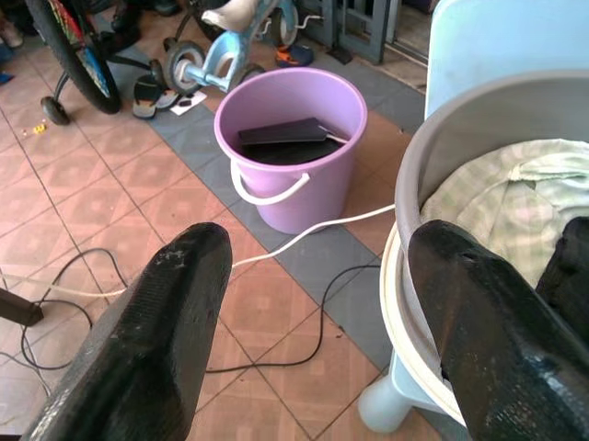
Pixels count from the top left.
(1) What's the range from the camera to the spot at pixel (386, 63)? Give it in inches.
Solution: 50.0 inches
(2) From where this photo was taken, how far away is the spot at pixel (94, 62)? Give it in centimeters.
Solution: 115.1 centimeters
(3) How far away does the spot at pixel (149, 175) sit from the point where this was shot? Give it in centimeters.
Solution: 108.9 centimeters
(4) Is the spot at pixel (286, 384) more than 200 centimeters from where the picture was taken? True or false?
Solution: false
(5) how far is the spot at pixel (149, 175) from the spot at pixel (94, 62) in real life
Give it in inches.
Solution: 16.5 inches
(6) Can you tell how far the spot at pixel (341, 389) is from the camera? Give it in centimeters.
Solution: 76.5 centimeters
